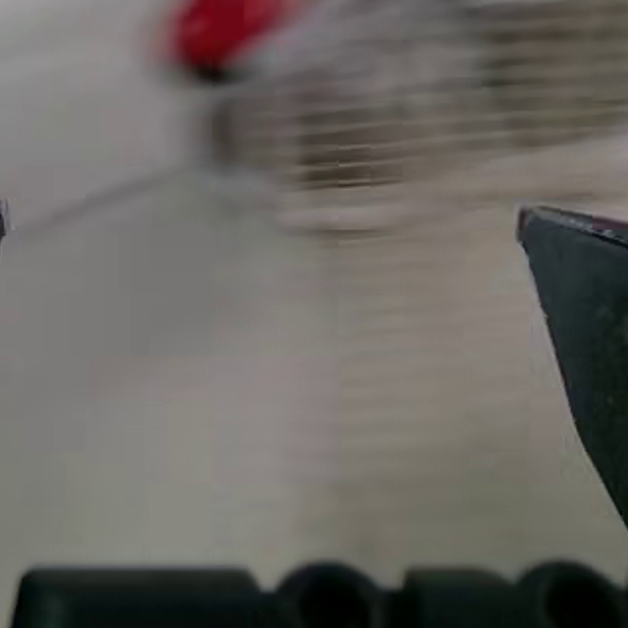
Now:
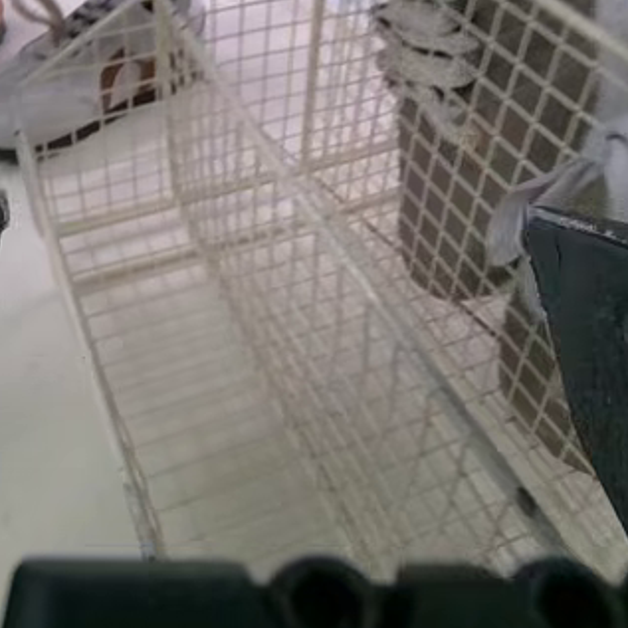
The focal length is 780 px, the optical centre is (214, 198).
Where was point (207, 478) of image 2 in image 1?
[446, 422]
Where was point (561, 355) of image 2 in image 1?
on the gripper
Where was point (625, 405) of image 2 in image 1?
on the gripper
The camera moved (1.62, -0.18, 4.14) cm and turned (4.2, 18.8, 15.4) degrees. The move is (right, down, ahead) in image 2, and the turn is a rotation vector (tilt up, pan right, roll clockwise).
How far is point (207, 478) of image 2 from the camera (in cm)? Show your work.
Match in image 1: (446, 422)
Lens distortion: small
Corrected for the turn = (446, 422) rotated by (-4.2, -18.8, -15.4) degrees = (245, 437)
Shift in y = 437 - 478 = -41 px
Pixels from centre = 437 - 198 = 239 px
Depth = (focal length * move down - pixels from centre * move ahead) / shift = (780 * (-0.18) - 239 * 4.14) / (-41) = (-140.4 - 989.46) / (-41) = -1129.86 / (-41) = 27.6 cm
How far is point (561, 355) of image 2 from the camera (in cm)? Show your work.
Match in image 1: it moves with the camera, so can't triangulate
Estimated depth: about 9.2 cm
